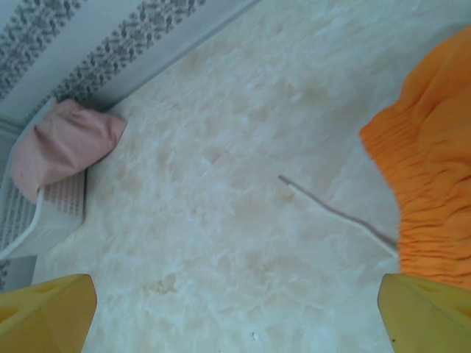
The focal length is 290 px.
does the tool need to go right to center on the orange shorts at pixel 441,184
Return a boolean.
true
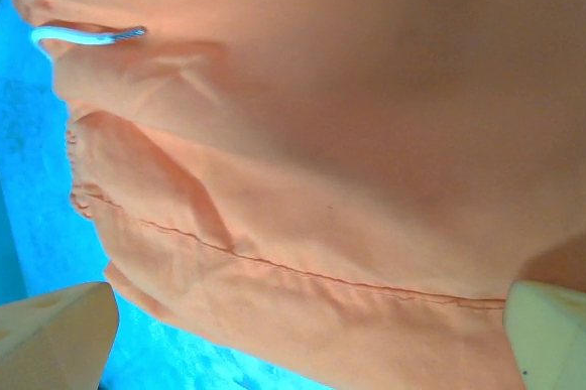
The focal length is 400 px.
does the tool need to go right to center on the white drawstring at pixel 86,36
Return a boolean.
false
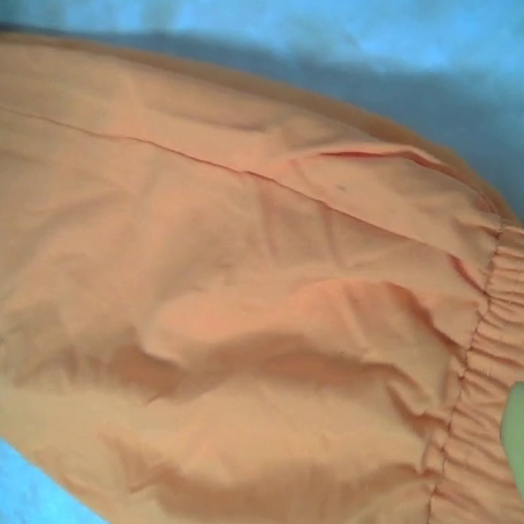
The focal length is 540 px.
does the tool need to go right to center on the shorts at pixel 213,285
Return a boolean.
false
